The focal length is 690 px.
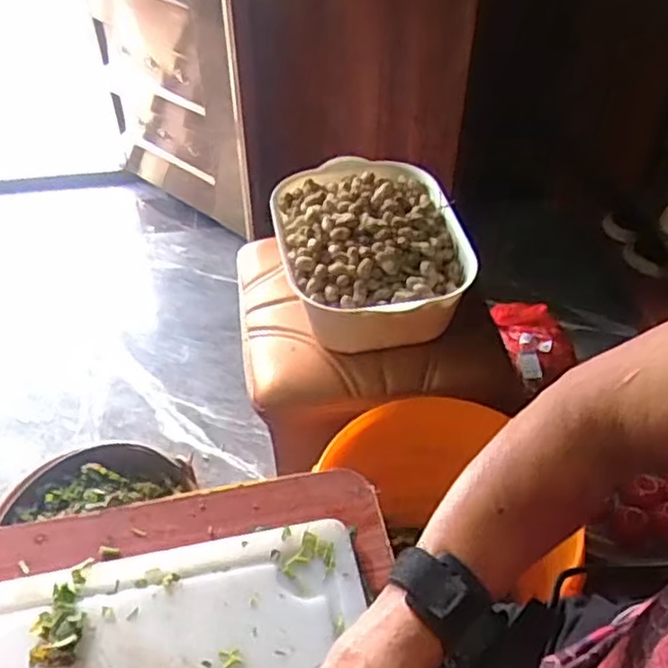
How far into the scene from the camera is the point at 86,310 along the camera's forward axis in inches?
66.41

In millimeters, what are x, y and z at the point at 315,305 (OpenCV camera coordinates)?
(-22, -34, 845)

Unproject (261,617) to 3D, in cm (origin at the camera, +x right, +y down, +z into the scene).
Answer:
(-5.3, 20.7, 50.7)

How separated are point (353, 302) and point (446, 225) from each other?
0.237 metres

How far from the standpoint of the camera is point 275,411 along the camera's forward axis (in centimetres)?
89.0

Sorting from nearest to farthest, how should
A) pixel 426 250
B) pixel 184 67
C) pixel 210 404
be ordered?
pixel 426 250
pixel 210 404
pixel 184 67

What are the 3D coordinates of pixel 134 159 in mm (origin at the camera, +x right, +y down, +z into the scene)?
(-620, -541, 2159)

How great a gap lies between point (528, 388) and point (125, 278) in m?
1.083

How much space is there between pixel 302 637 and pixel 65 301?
1.407 meters

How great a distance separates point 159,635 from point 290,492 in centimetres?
15.7

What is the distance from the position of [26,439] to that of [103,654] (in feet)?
2.867

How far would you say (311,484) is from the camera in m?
0.606

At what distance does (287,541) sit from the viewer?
1.809ft

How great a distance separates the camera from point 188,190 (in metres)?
2.027

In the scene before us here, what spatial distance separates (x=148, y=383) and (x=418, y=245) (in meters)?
0.713

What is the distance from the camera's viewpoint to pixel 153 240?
1936 mm

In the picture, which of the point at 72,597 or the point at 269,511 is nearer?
the point at 72,597

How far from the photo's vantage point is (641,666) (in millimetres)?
338

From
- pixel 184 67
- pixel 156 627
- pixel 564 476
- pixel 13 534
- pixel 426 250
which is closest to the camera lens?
pixel 564 476

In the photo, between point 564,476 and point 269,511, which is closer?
point 564,476

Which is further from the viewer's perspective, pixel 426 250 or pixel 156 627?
pixel 426 250

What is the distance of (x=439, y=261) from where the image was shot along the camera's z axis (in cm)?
93.6

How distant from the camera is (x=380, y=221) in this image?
0.954 meters
